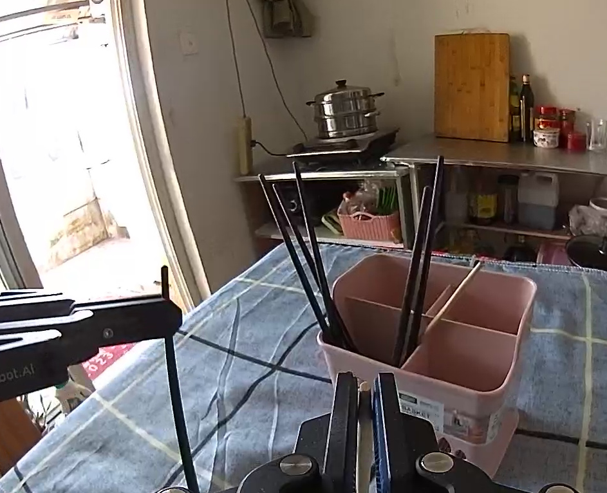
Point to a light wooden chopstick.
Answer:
[361, 473]

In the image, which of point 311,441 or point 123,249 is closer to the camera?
point 311,441

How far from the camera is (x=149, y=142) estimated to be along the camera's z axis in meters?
1.38

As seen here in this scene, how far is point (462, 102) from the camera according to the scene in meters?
1.39

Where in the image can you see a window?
[8, 112]

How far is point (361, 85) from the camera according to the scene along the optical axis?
5.475ft

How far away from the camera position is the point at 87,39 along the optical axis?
8.460 ft

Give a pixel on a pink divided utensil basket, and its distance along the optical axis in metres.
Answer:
(482,370), 0.249 metres

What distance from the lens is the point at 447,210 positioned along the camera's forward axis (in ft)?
4.93

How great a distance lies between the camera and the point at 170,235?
150.4cm

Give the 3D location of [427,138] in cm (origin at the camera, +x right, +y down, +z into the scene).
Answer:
(48.7, -44.6, 150.3)

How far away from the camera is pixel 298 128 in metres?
1.86

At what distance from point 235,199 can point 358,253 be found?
1.07 meters

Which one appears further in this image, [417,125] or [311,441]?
[417,125]

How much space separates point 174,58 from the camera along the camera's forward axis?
1305 millimetres

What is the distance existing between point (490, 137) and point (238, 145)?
1.00 m

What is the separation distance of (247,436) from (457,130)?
1.43 m

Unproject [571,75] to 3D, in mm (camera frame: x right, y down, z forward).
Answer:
(965, -680, 1135)

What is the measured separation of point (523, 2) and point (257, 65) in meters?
1.12
